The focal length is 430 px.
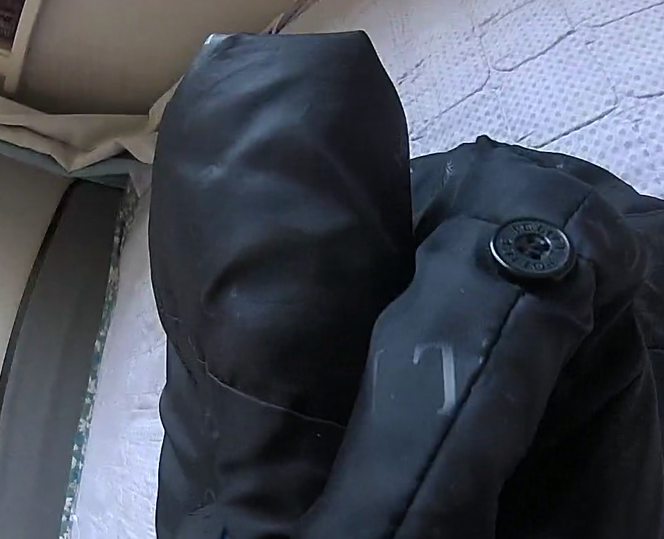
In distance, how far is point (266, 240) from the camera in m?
0.094

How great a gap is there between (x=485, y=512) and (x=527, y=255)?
0.154 ft

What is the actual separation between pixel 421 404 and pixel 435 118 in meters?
0.271

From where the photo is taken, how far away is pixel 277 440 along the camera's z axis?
0.086m

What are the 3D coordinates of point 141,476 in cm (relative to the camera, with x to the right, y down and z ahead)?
(-24.2, 24.7, 45.1)

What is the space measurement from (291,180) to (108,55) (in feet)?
3.247

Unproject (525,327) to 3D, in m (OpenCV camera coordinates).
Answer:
(0.034, 0.009, 0.069)

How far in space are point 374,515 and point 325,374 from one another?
3.5cm

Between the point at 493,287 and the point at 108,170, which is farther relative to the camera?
the point at 108,170

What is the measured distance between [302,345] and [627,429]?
9.5 cm

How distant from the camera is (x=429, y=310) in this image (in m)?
0.077

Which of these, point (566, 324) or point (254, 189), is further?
point (254, 189)

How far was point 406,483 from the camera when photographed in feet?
0.197

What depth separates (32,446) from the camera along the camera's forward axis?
784mm

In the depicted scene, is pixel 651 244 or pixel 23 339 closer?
pixel 651 244

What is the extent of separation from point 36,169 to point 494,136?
1.285 meters

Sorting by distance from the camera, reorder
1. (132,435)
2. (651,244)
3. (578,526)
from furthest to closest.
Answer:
(132,435), (651,244), (578,526)

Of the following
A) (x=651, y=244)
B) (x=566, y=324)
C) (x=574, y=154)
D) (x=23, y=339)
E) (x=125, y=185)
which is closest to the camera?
(x=566, y=324)

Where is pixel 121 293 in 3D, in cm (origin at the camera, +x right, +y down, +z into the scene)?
(-48.3, 3.5, 90.2)

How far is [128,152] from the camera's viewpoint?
87.1 centimetres

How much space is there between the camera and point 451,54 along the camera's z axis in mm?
308

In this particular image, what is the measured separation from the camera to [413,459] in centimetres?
6.2

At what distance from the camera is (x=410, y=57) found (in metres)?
0.354
